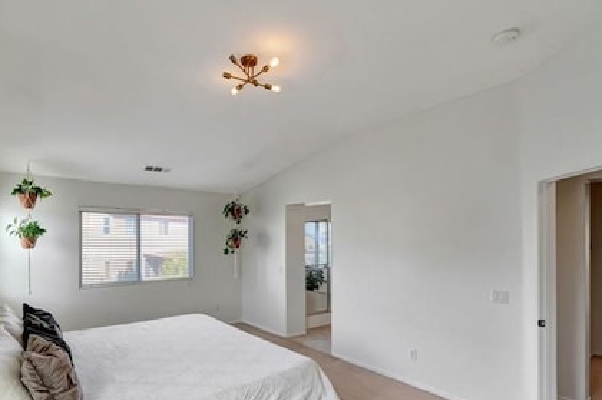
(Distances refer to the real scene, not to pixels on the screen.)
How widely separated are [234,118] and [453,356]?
3189mm

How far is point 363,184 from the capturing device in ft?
14.5

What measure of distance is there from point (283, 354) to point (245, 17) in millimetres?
2362

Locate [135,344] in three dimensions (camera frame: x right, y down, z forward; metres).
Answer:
(-1.44, 1.25, 2.71)

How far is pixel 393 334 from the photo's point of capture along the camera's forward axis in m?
3.98

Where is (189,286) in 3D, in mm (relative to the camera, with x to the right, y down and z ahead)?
(-1912, 1464, 5545)

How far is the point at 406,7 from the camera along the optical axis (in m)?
2.34

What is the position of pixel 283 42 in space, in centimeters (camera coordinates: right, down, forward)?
(-16, -107, 253)

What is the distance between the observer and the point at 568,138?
2799mm

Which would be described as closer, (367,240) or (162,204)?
(367,240)

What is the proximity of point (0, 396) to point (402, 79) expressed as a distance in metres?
3.45

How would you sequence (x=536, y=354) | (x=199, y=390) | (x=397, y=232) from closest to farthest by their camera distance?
(x=199, y=390) < (x=536, y=354) < (x=397, y=232)

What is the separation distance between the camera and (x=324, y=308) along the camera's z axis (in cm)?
645

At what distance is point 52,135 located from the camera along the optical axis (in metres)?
3.28

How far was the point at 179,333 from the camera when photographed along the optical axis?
10.2 ft

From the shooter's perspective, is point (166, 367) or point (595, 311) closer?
point (166, 367)

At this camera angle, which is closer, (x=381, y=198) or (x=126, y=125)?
(x=126, y=125)

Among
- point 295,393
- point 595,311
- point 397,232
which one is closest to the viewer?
point 295,393

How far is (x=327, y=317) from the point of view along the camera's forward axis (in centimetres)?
624

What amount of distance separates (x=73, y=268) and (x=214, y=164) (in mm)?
2472

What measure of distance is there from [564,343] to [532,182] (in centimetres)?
174

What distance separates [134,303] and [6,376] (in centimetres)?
383

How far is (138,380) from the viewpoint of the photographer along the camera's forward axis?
6.60 feet
